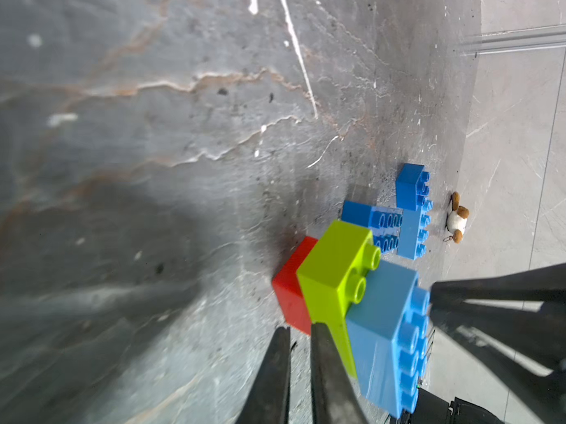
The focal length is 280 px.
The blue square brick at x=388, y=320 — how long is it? 2.7 in.
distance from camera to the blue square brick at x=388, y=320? 4.2 in.
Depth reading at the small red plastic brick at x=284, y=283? 5.0 in.
